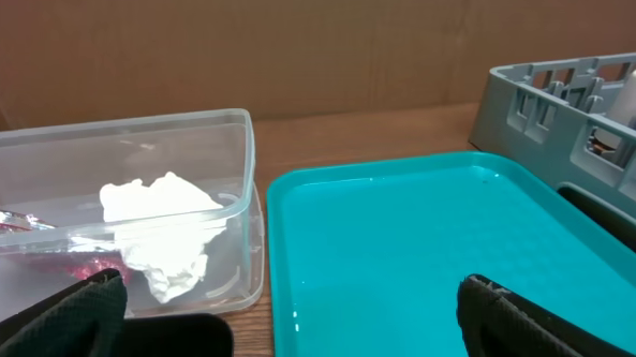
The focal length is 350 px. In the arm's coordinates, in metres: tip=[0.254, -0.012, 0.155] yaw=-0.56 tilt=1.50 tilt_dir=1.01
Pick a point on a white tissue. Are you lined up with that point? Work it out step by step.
White tissue: pixel (165, 254)
Going straight down, the gripper lands: below the image
Error right in the image ≈ -0.108 m
Error up in the image ≈ 0.138 m
Image right, in the arm's axes = (cos(yaw), sin(yaw)) = (cos(-0.56), sin(-0.56)) = (0.847, -0.531)
Image up, in the arm's axes = (-sin(yaw), cos(yaw)) = (0.531, 0.847)
Move = error right * image right + error up * image up = -0.108 * (0.847, -0.531) + 0.138 * (0.531, 0.847) = (-0.018, 0.174) m
Target = tip + move = (0.254, -0.012) + (-0.018, 0.174) = (0.236, 0.162) m
Distance to move = sqrt((-0.018)^2 + 0.174^2) = 0.175 m
Lined up (within 0.02 m)? 0.175 >= 0.02, so no
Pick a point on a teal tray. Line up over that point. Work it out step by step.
Teal tray: pixel (386, 227)
Going straight down, the gripper lands: below the image
Error right in the image ≈ 0.087 m
Error up in the image ≈ 0.211 m
Image right, in the arm's axes = (cos(yaw), sin(yaw)) = (cos(-0.56), sin(-0.56)) = (0.847, -0.531)
Image up, in the arm's axes = (-sin(yaw), cos(yaw)) = (0.531, 0.847)
Move = error right * image right + error up * image up = 0.087 * (0.847, -0.531) + 0.211 * (0.531, 0.847) = (0.186, 0.133) m
Target = tip + move = (0.254, -0.012) + (0.186, 0.133) = (0.440, 0.121) m
Distance to move = sqrt(0.186^2 + 0.133^2) = 0.229 m
Lined up before moving (within 0.02 m)? 0.229 >= 0.02, so no
